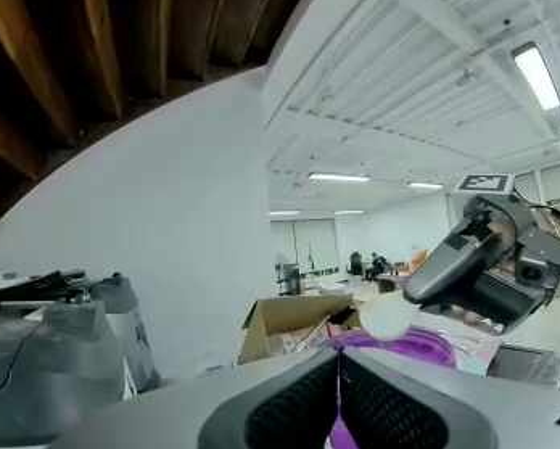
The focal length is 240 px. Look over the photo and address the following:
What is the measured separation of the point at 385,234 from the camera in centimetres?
508.2

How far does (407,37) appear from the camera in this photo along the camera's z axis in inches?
53.13

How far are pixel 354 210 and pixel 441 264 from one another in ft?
17.32

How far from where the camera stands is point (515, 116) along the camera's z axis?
6.642 ft

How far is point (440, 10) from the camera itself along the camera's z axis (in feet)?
3.10

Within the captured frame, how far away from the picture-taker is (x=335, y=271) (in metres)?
5.31

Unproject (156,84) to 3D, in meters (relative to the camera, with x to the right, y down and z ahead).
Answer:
(-0.703, -0.755, 1.214)

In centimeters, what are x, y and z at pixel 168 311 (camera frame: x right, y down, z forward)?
(-65.9, 49.4, 135.8)

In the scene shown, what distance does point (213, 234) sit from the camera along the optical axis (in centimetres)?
151.2

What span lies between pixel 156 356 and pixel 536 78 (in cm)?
320.9

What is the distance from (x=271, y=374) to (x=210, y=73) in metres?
1.76

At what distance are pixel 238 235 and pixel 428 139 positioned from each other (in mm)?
3035

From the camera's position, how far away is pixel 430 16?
0.98 metres

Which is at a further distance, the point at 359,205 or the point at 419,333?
the point at 359,205

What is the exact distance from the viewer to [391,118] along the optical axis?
98.43 inches

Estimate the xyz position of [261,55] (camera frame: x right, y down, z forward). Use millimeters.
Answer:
(-180, -1224, 1591)

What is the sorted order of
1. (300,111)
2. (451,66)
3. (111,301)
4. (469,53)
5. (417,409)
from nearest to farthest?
(417,409)
(111,301)
(469,53)
(451,66)
(300,111)

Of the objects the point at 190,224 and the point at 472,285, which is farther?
the point at 190,224

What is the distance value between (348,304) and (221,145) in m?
1.24

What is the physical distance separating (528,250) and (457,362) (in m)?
0.28

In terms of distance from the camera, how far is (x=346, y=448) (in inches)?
7.00

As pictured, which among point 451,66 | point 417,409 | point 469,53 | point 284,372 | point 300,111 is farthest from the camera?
point 300,111

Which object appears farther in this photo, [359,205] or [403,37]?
[359,205]
